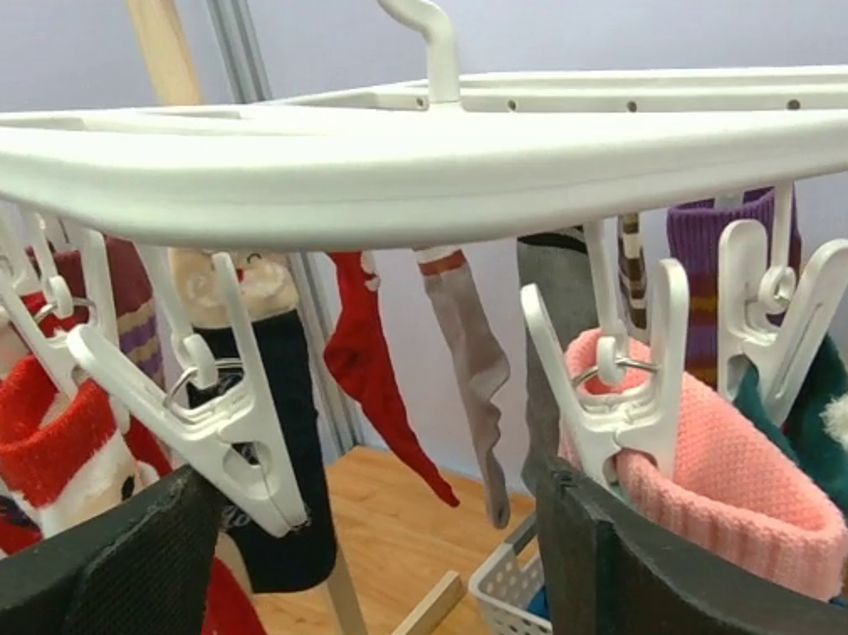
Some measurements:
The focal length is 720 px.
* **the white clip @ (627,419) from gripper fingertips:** 5.0cm
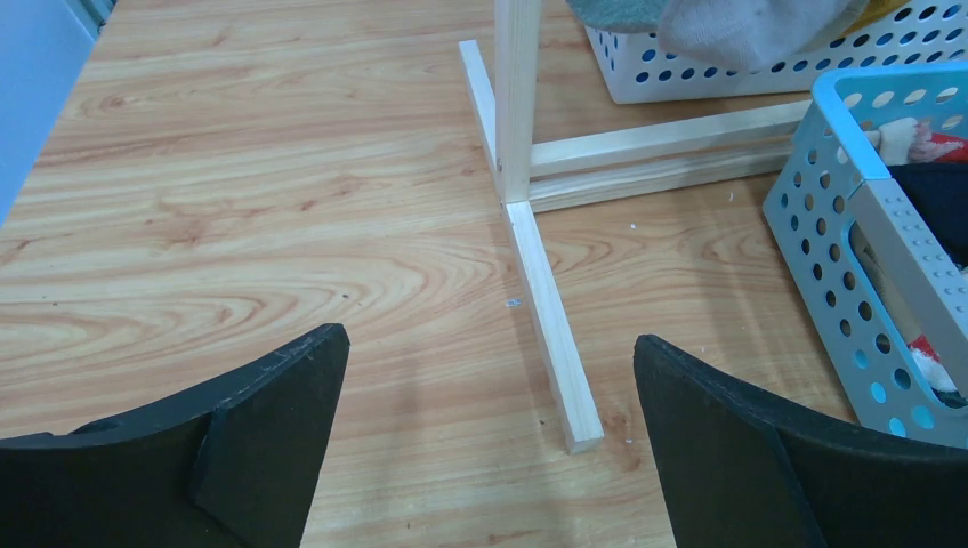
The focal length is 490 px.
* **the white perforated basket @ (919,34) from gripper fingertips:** 34.6cm
